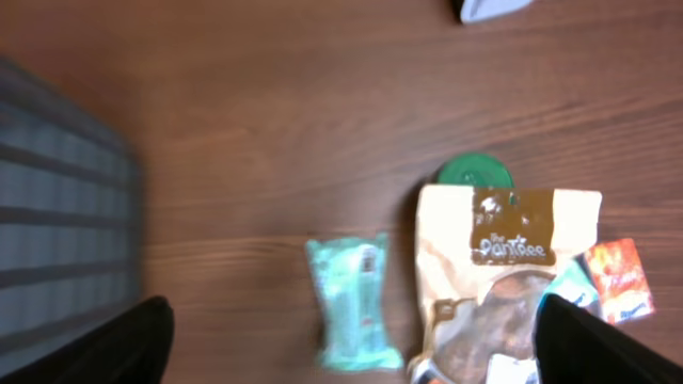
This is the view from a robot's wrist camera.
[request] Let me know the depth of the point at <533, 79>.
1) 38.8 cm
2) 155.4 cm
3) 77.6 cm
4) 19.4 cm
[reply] 1) 38.8 cm
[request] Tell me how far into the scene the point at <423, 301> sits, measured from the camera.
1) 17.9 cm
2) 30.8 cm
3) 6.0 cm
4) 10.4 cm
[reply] 2) 30.8 cm
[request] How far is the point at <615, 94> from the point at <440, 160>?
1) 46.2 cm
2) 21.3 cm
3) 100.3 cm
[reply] 2) 21.3 cm
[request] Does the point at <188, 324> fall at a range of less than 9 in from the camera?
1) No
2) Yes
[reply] 1) No
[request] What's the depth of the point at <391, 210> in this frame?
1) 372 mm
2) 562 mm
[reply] 1) 372 mm
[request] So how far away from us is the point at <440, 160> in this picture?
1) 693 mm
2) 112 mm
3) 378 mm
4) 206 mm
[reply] 3) 378 mm
